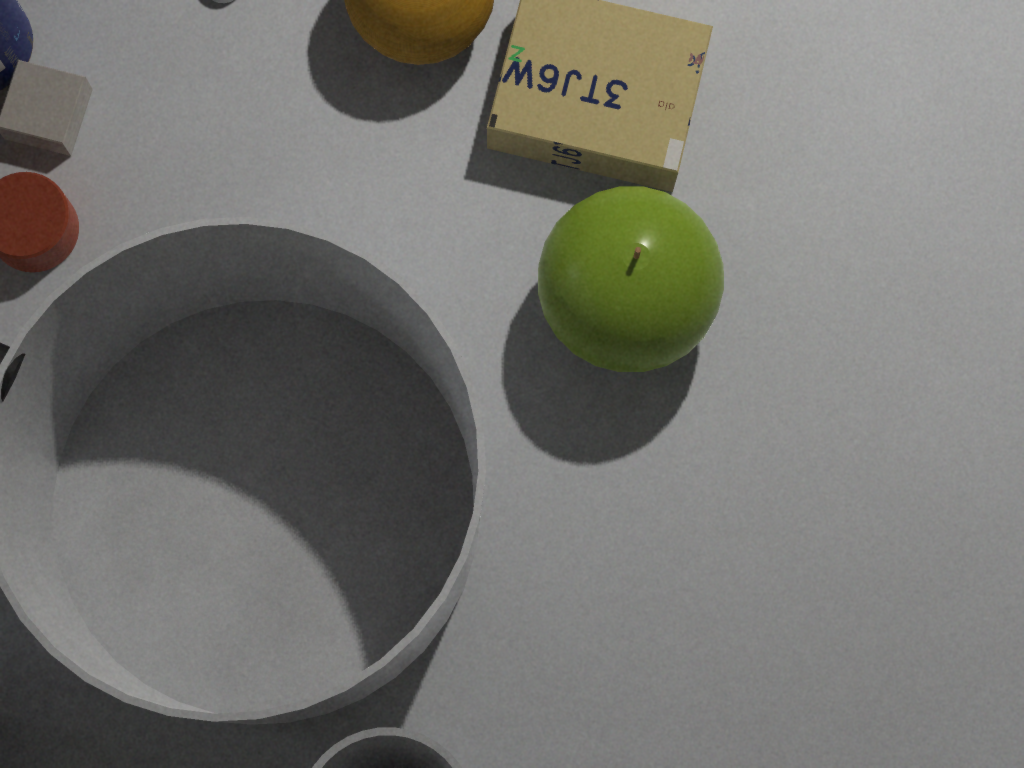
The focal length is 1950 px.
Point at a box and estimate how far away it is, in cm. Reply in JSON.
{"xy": [599, 89], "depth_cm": 88.5}
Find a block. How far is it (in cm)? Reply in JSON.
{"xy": [44, 107], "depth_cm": 89.4}
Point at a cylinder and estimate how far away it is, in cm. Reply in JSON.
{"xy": [35, 222], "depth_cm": 87.6}
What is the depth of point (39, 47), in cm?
91.9
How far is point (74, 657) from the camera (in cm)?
76.2
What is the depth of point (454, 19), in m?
0.87
